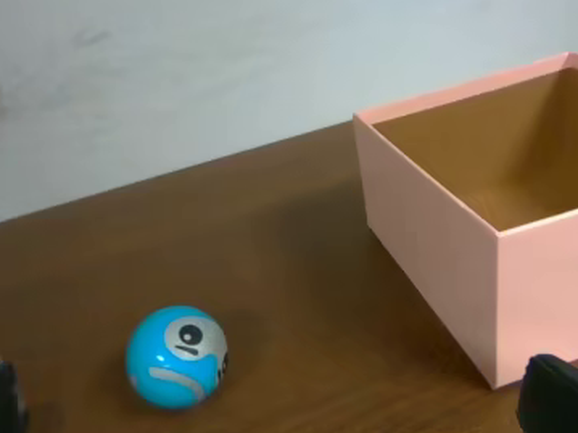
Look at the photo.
Q1. distance camera the blue ball at (177, 356)
A1. Roughly 29 cm from the viewpoint.

Q2. Confirm or deny: the blue ball at (177, 356) is wider than 3 cm.
A2. yep

